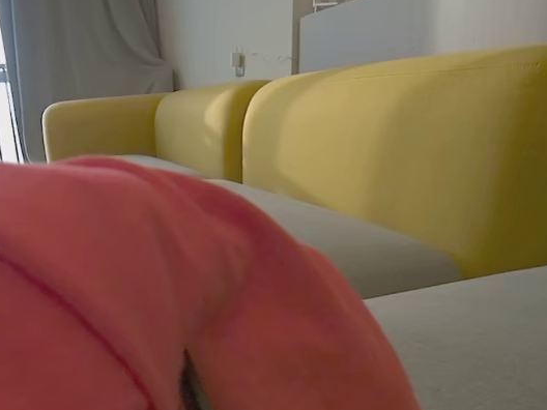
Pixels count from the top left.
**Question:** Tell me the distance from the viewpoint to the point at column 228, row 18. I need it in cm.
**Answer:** 277.6 cm

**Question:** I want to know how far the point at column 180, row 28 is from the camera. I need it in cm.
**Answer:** 348.7 cm

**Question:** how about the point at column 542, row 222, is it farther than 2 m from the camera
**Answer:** No

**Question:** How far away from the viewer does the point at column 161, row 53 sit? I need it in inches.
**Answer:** 155.1 in

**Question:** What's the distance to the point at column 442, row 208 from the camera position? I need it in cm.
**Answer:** 104.9 cm

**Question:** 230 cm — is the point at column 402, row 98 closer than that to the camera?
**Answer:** Yes

